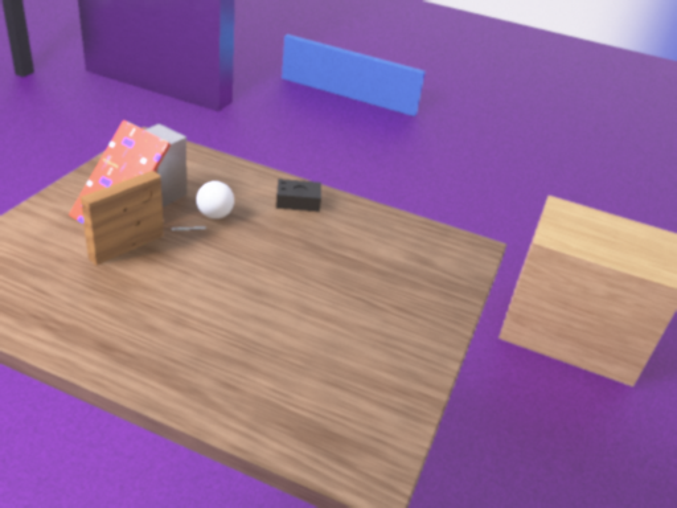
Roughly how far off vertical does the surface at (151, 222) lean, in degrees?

approximately 0°

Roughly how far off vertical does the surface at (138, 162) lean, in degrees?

approximately 45°

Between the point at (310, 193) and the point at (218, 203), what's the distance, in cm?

approximately 15.6cm

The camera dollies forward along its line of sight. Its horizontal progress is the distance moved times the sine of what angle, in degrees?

approximately 53°

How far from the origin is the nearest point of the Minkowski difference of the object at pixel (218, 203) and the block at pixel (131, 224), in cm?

approximately 6.6cm

